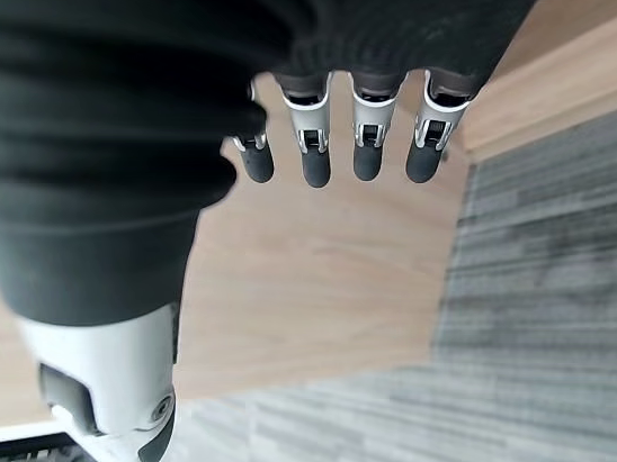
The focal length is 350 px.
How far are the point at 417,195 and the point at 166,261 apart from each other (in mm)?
598

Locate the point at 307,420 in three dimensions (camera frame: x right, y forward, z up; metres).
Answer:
(-0.001, 0.975, -0.541)

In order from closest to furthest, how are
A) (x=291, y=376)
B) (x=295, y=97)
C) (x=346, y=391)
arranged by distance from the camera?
(x=295, y=97)
(x=291, y=376)
(x=346, y=391)

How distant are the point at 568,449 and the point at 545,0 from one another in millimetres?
708

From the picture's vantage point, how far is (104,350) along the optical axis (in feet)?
0.21

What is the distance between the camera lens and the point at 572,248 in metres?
0.57

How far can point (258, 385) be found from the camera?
0.46 metres

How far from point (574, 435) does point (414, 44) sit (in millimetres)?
689

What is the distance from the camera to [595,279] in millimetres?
546

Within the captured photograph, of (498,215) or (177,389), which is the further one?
(498,215)

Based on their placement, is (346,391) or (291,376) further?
(346,391)

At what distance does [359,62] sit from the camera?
75 millimetres

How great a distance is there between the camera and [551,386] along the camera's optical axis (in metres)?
0.56

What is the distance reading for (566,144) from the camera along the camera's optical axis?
60.8cm

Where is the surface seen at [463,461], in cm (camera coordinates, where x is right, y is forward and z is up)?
(28.9, 64.1, -43.1)

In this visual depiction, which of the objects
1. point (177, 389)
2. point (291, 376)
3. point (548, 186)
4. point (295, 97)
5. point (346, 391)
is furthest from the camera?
point (346, 391)

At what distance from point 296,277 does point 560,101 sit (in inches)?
19.37

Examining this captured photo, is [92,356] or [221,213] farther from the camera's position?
[221,213]

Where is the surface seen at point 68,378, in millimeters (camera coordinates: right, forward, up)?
(-45, 64, -28)

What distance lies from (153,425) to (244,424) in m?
1.34

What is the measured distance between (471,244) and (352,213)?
309 millimetres

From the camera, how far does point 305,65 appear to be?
0.07m

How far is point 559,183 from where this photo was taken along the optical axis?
1.991 feet
